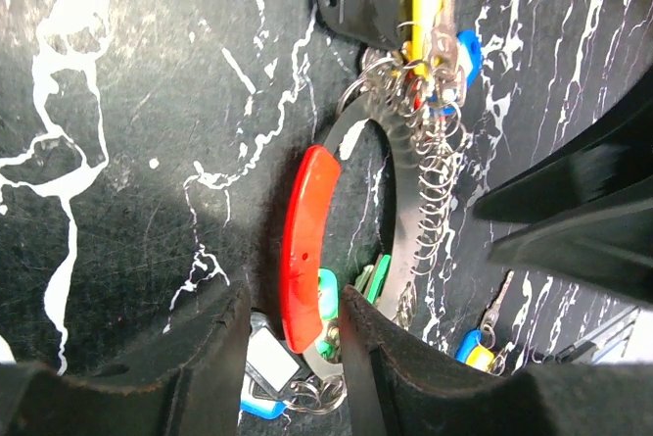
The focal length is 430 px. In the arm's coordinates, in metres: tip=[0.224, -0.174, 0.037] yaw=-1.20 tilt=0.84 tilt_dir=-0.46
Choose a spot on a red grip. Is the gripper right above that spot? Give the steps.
Red grip: pixel (319, 171)
Where the gripper would land: (272, 278)
Offset right in the image ≈ 0.021 m
Offset up in the image ≈ 0.037 m
Image right, in the arm's axes = (cos(yaw), sin(yaw)) = (cos(-1.20), sin(-1.20)) = (0.362, -0.932)
Image up, in the arm's axes = (-sin(yaw), cos(yaw)) = (0.932, 0.362)
Move = offset right · image right + offset up · image up = 0.021 · (0.362, -0.932) + 0.037 · (0.932, 0.362) = (0.042, -0.006) m
Target = tip + move = (0.224, -0.174) + (0.042, -0.006) = (0.266, -0.180) m
Length of the move = √(0.042² + (-0.006)²) = 0.042 m
Lined up (within 0.02 m)? 0.042 ≥ 0.02, so no
